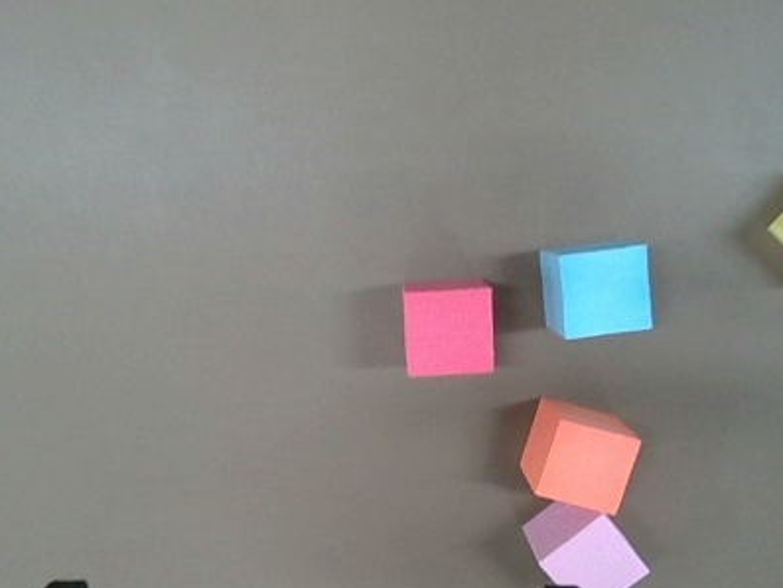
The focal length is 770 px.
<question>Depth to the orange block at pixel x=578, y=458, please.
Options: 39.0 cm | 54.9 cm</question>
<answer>54.9 cm</answer>
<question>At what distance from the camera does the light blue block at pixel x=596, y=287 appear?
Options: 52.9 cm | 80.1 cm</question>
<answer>52.9 cm</answer>
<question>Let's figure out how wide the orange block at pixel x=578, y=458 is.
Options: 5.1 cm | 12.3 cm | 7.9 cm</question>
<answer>7.9 cm</answer>
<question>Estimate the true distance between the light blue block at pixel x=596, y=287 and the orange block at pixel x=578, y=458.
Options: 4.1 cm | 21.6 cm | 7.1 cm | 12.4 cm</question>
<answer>12.4 cm</answer>
